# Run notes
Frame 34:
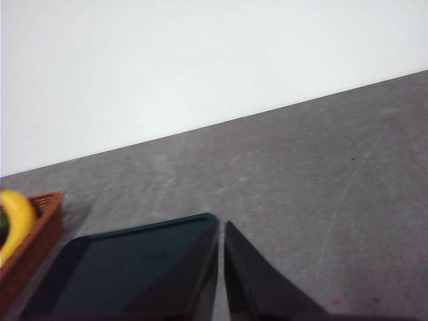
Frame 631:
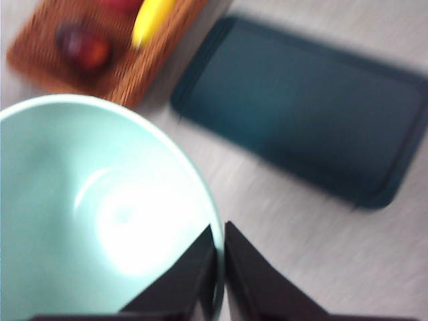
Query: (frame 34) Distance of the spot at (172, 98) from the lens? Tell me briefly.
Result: Roughly 74.4 centimeters.
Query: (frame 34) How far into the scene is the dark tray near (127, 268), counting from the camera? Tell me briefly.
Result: It's about 42.3 centimeters away.
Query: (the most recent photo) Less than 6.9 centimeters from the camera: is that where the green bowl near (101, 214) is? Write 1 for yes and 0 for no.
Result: 0
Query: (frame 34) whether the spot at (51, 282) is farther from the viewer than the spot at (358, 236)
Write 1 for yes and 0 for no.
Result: 1
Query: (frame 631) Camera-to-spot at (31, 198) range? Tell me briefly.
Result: It's roughly 15.6 centimeters from the lens.
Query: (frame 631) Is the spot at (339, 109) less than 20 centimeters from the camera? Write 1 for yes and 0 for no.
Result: 0
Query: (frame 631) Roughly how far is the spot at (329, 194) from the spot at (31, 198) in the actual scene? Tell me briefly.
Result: Roughly 25.5 centimeters.
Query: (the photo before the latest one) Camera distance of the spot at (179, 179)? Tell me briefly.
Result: It's about 59.8 centimeters away.
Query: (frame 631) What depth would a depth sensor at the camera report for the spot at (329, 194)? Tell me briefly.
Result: It's 30.3 centimeters away.
